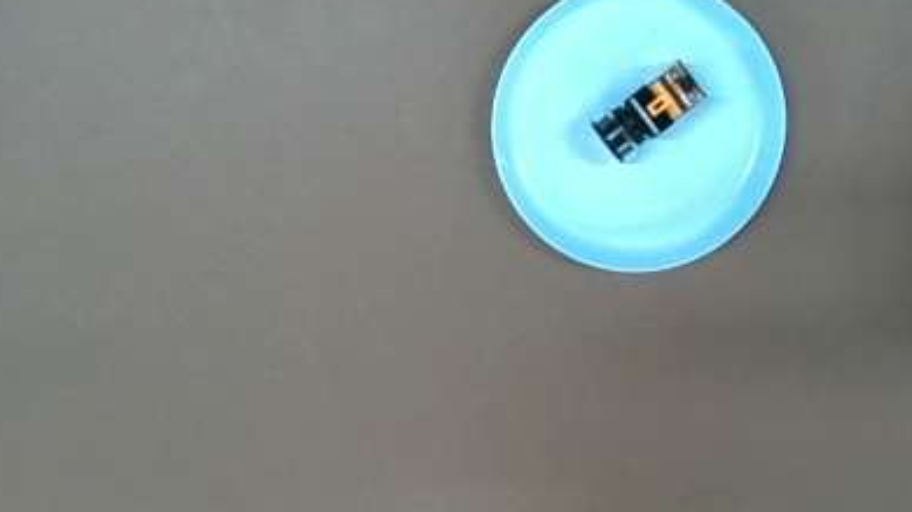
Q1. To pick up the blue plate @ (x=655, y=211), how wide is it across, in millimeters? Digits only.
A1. 186

